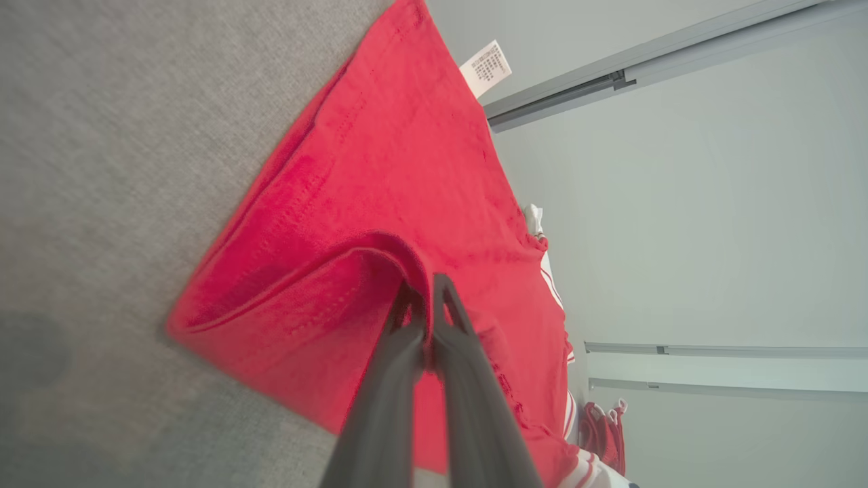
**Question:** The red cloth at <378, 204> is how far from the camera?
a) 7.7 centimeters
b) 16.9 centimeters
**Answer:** b)

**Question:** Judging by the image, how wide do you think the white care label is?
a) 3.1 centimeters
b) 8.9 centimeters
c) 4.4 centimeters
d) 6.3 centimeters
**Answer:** a)

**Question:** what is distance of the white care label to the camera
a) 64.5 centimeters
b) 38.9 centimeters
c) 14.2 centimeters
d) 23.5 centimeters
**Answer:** d)

